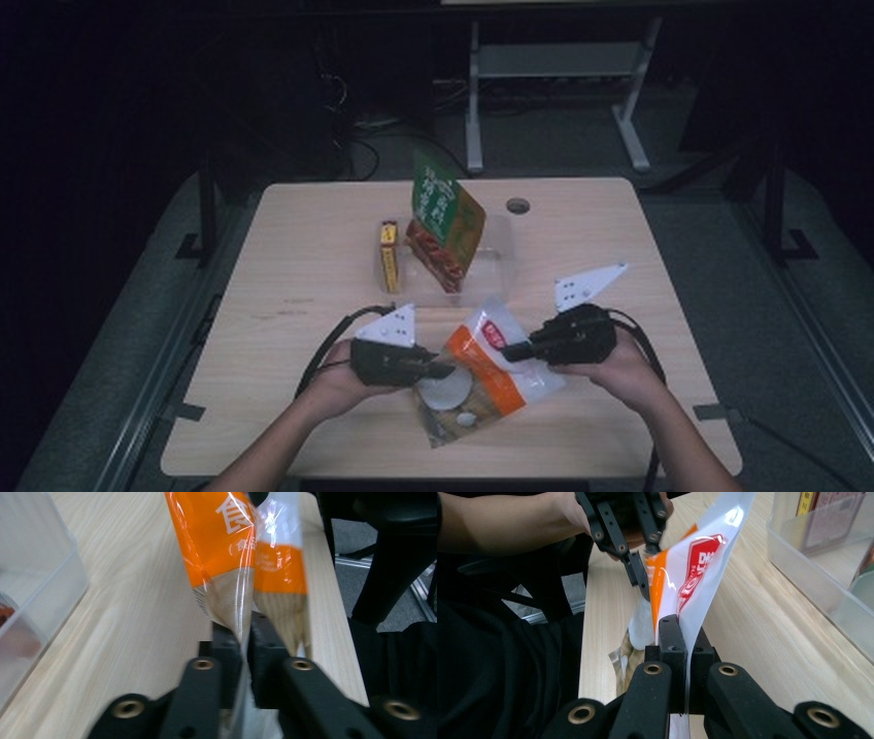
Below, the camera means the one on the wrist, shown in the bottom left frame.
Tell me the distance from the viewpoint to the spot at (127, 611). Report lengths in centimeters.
21.9 cm.
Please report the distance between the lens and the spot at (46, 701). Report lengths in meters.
0.164 m.
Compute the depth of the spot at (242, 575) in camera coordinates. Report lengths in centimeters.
9.9 cm.
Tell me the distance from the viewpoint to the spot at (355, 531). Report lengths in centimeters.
147.0 cm.
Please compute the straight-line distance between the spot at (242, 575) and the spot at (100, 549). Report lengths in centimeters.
24.6 cm.
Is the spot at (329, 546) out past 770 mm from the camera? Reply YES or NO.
NO.
